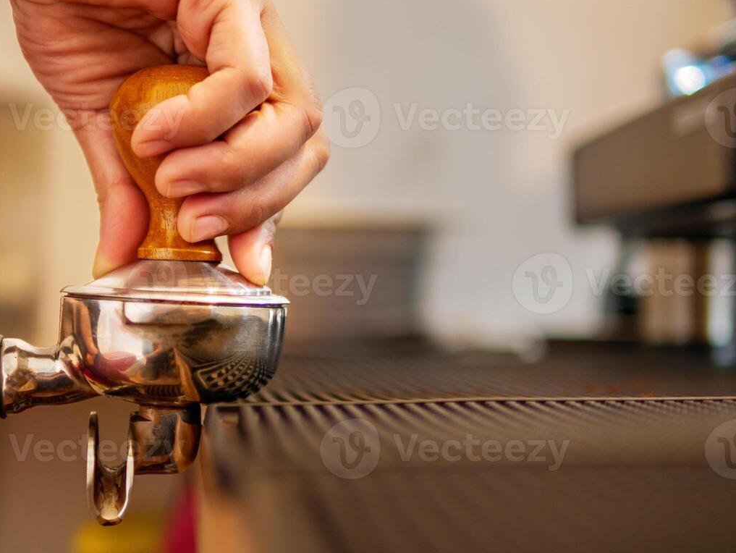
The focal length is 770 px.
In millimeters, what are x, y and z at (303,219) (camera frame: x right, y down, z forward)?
(-149, -131, 1783)

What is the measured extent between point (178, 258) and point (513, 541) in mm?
177

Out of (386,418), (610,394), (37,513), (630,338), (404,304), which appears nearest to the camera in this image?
(386,418)

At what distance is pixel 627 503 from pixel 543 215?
5.59 ft

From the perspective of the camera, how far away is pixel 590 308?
1.89m

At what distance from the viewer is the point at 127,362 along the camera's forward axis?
29 cm

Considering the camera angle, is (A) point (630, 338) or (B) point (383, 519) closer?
(B) point (383, 519)

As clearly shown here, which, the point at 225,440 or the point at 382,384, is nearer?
the point at 225,440

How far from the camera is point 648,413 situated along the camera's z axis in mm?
377

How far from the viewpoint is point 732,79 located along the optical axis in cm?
63

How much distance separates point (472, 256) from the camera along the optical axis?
1.89 meters

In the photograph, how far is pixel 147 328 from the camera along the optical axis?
11.3 inches

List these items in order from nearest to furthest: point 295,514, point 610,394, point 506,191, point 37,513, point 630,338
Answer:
point 295,514
point 610,394
point 37,513
point 630,338
point 506,191

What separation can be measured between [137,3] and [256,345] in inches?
9.0

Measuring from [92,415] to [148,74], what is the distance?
5.9 inches

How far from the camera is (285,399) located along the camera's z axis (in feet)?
1.32

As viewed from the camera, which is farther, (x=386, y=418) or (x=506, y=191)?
(x=506, y=191)

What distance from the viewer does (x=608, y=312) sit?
185 cm

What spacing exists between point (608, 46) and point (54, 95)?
5.78 ft

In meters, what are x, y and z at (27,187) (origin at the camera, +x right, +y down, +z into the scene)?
(-0.82, -0.22, 1.85)

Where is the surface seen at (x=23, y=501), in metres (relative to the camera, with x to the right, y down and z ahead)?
(-0.43, 0.28, 0.94)

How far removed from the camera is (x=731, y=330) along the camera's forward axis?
1.24 metres

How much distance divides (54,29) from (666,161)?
0.56m
